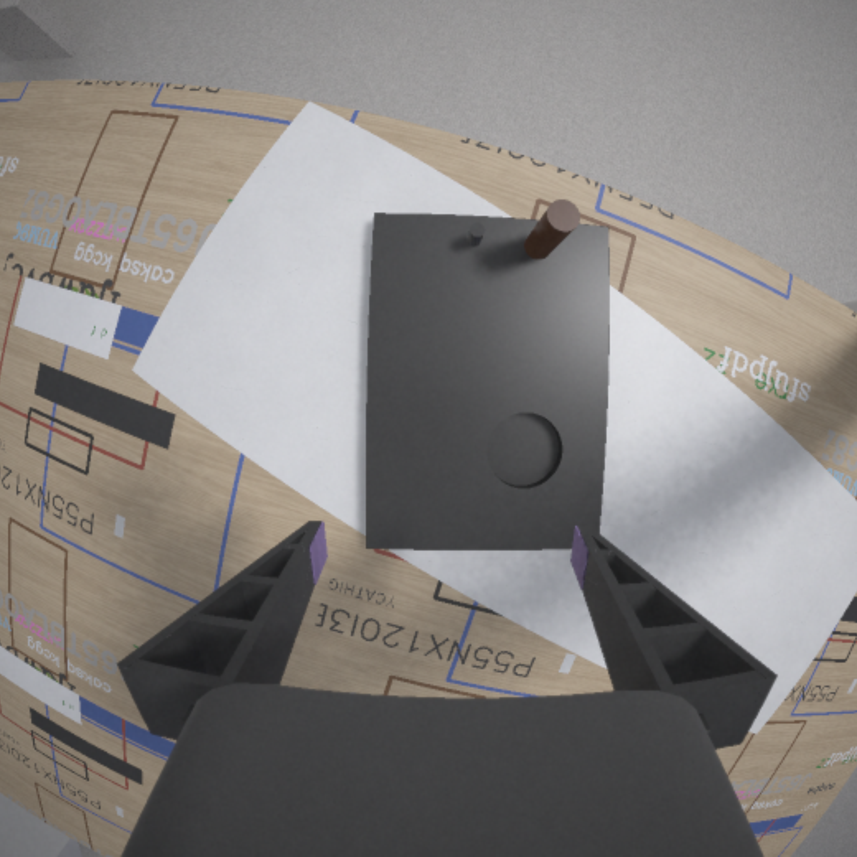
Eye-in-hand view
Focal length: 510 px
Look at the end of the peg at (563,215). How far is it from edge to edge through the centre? 1.8cm
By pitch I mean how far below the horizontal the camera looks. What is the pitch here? 85 deg
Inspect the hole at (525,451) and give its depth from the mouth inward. 1.0cm
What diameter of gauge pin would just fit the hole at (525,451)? 4.9cm
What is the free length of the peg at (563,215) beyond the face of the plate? 6.5cm
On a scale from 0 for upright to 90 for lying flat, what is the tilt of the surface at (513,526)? 90 deg
